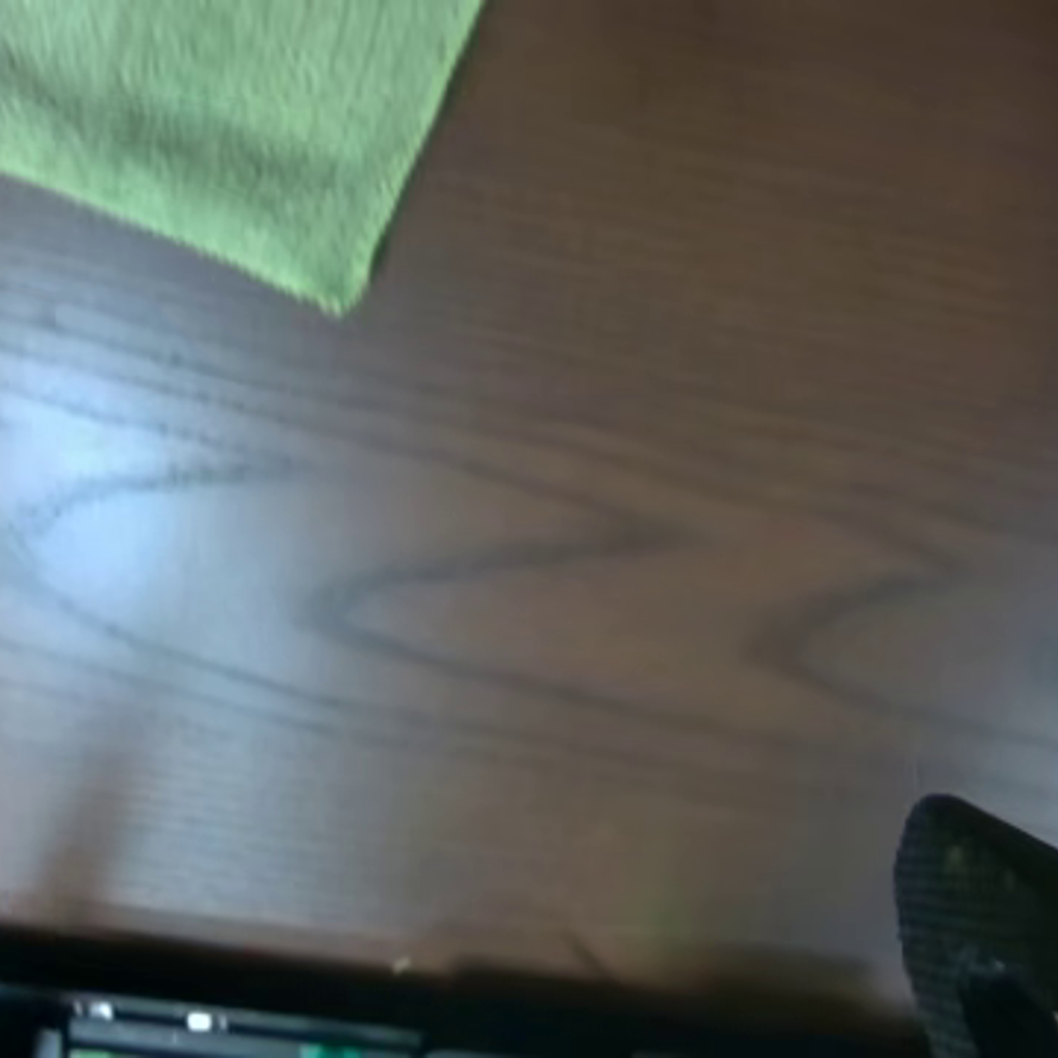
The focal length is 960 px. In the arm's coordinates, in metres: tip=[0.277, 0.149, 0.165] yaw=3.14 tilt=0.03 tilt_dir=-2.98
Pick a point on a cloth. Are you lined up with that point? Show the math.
Cloth: pixel (218, 116)
Spot straight below the gripper: (409, 382)
Gap right in the image ≈ -0.046 m
Gap up in the image ≈ 0.067 m
Image right, in the arm's axes = (cos(yaw), sin(yaw)) = (cos(3.14), sin(3.14)) = (-1.000, 0.002)
Image up, in the arm's axes = (-sin(yaw), cos(yaw)) = (-0.002, -1.000)
Move = gap right * image right + gap up * image up = -0.046 * (-1.000, 0.002) + 0.067 * (-0.002, -1.000) = (0.046, -0.067) m
Target = tip + move = (0.277, 0.149) + (0.046, -0.067) = (0.323, 0.082) m
Distance to move = sqrt(0.046^2 + (-0.067)^2) = 0.081 m
Lined up (within 0.02 m)? 0.081 >= 0.02, so no
